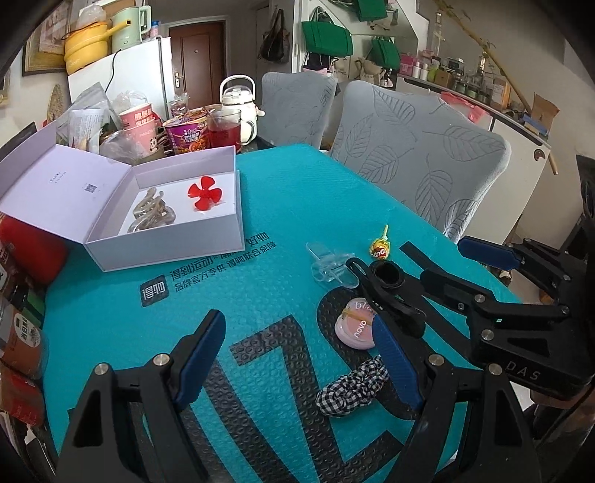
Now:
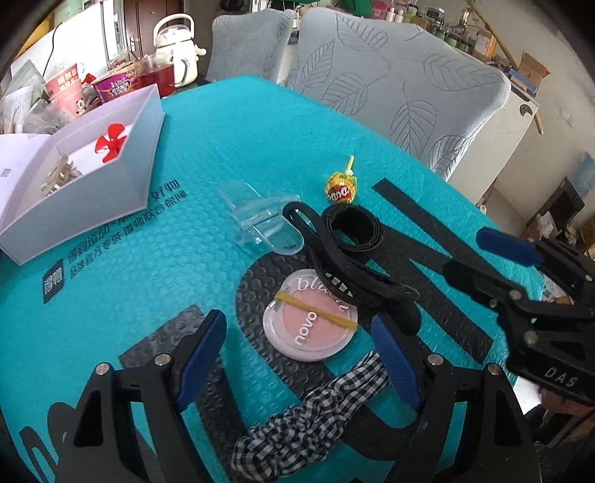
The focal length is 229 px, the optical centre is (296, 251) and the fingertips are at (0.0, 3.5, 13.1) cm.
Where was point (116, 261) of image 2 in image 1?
[224, 284]
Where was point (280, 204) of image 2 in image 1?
[344, 258]
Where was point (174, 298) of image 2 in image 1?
[276, 311]
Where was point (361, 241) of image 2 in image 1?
[391, 283]
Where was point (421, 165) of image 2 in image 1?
[435, 229]
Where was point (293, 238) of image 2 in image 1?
[353, 279]
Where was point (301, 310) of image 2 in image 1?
[357, 320]
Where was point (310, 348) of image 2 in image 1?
[362, 340]
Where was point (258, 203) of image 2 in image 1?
[331, 257]
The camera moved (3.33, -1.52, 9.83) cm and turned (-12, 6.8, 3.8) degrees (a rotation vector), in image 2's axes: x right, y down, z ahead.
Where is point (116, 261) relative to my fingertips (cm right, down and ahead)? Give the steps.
Match in image 1: (224, 284)
Lens distortion: too large to triangulate
Estimated depth ≈ 13.8 cm
Right of the camera ≈ -14.0 cm
Down from the camera ≈ 0.8 cm
From the fingertips = (right, down, depth) - fingertips = (-14.0, 0.8, 13.8) - (0.0, 3.5, 13.1) = (-14.0, -2.7, 0.7) cm
Is that point where the fingertips would close? no
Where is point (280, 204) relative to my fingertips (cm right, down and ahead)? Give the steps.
Match in image 1: (344, 258)
Lens distortion: too large to triangulate
Estimated depth ≈ 15.2 cm
Right of the camera = (x - centre x) × depth / focal length = (280 - 296) × 15.2 / 229 = -1.1 cm
Down from the camera = (y - centre y) × depth / focal length = (204 - 251) × 15.2 / 229 = -3.1 cm
From the fingertips = (right, down, depth) - fingertips = (-1.1, -3.1, 15.2) - (0.0, 3.5, 13.1) = (-1.1, -6.6, 2.1) cm
Is that point where the fingertips would close? no
